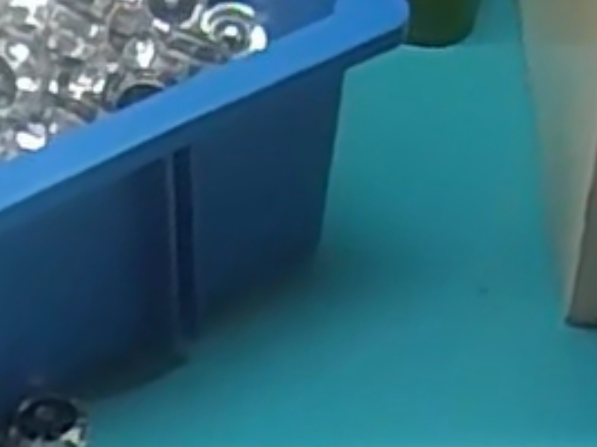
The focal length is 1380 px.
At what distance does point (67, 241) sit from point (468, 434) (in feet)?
0.511

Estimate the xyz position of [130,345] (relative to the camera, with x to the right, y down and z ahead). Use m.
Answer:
(-0.059, 0.043, 0.488)

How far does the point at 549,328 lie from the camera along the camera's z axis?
517 millimetres

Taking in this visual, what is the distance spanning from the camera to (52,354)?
479 millimetres

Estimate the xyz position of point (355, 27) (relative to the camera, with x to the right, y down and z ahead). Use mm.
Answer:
(19, -65, 463)

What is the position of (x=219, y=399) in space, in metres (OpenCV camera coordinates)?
(-0.028, 0.061, 0.482)

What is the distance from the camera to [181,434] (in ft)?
1.550

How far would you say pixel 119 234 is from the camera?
0.447 meters

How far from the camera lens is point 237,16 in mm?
516

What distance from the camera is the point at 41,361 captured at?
476 millimetres

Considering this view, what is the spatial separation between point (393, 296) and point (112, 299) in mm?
115

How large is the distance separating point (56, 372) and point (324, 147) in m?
0.125

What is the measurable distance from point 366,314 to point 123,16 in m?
0.142

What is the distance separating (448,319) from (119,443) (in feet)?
0.443

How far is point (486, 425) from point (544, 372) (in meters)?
0.033

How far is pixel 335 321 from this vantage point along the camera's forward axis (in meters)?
0.516

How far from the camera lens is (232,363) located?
493 millimetres

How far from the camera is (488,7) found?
685 mm
